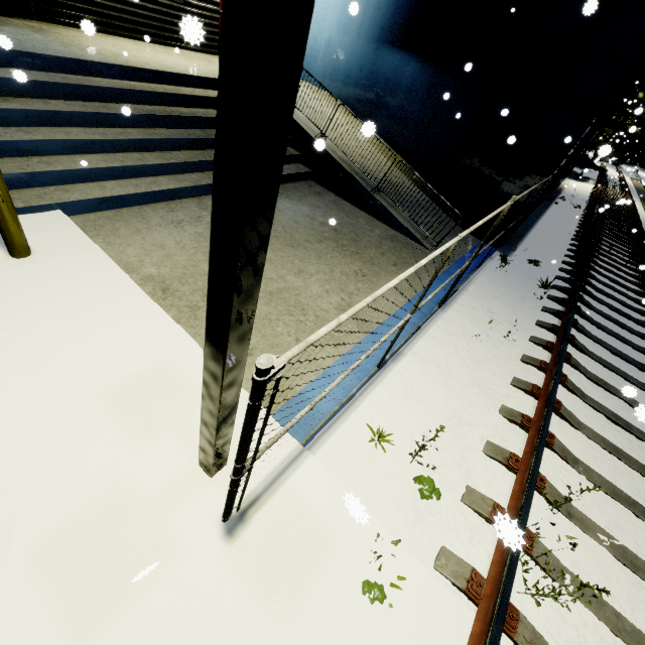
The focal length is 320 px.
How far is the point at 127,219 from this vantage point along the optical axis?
533 centimetres

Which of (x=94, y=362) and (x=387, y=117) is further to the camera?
(x=387, y=117)

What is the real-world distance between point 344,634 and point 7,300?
4.48m

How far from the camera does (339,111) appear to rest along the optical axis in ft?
34.5

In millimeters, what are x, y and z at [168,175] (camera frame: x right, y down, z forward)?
(-3005, -2867, 6305)

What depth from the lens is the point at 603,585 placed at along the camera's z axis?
313 centimetres

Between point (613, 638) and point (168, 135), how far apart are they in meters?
9.38

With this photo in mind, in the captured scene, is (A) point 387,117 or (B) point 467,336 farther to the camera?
(A) point 387,117

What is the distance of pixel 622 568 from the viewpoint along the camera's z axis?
331cm

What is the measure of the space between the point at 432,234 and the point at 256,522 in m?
7.69

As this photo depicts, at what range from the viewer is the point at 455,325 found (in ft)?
19.1

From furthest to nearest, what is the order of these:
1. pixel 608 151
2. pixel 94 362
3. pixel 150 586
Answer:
pixel 608 151
pixel 94 362
pixel 150 586

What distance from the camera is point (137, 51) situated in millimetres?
7547

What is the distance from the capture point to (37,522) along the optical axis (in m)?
2.28

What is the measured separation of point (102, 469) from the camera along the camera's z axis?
2623 mm

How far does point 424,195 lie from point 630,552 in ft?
29.0

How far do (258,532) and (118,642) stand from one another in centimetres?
100

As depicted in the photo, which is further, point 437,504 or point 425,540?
point 437,504

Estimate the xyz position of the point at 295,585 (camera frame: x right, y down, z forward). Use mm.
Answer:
(-202, 1987, 2441)

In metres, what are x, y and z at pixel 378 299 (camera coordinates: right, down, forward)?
(0.99, -0.40, 5.69)

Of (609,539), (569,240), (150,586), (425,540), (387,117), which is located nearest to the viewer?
(150,586)

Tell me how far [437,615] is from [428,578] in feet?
0.74

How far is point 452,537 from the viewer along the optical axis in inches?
120
